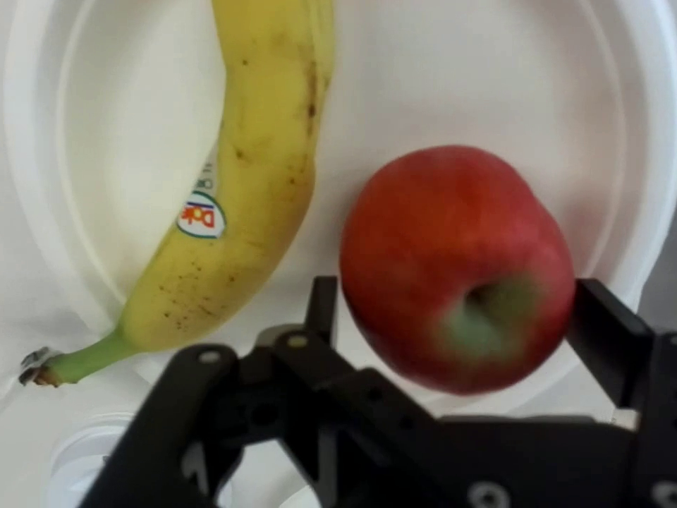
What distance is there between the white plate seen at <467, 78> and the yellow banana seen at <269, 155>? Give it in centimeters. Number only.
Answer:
7.0
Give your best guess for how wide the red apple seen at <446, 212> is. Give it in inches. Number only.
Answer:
2.4
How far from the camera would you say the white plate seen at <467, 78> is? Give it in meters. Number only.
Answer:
0.171
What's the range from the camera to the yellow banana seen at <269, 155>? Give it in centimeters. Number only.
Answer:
15.7
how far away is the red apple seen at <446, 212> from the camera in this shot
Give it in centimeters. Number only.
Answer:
13.6
